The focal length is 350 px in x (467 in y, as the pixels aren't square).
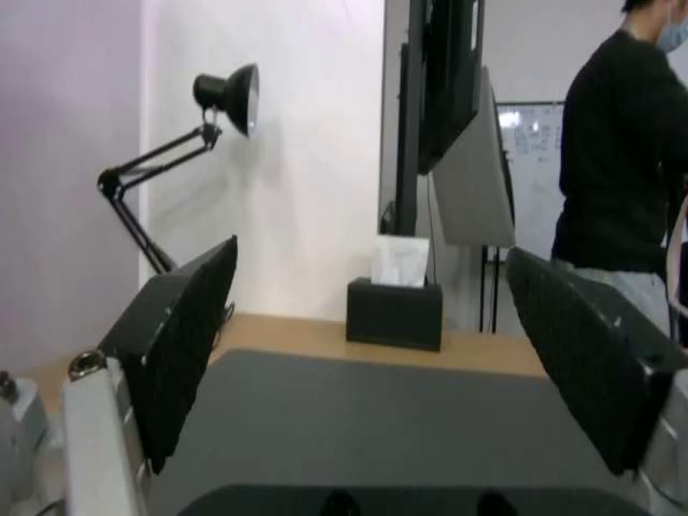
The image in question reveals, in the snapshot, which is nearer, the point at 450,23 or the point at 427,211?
the point at 450,23

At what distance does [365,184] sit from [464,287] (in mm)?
2393

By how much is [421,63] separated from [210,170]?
2.044 ft

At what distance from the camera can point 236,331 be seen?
2.529 ft

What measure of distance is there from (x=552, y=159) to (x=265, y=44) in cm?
231.2

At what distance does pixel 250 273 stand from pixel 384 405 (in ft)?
1.86

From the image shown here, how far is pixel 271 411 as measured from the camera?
0.45m

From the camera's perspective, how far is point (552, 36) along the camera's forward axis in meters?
2.70

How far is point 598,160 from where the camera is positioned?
121.5 cm

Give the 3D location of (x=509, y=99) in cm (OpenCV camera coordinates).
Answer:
(131.8, -97.0, 277.2)

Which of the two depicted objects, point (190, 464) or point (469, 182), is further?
point (469, 182)

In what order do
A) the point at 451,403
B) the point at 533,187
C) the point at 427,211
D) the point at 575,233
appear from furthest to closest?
the point at 427,211
the point at 533,187
the point at 575,233
the point at 451,403

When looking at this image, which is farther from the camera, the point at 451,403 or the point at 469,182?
the point at 469,182

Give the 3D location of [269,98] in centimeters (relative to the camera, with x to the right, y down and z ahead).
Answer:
(-20.1, -32.2, 91.9)

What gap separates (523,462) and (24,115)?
1.02 m

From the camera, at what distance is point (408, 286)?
0.74 meters

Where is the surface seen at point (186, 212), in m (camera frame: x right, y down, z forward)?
(-0.437, -0.100, 0.956)

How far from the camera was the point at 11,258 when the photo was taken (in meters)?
0.75

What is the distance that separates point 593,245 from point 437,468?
116.3 centimetres

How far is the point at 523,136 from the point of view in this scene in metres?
2.49

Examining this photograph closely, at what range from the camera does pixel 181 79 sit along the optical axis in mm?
948

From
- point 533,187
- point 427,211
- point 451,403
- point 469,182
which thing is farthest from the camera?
point 427,211

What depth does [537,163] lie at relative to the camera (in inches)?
97.84
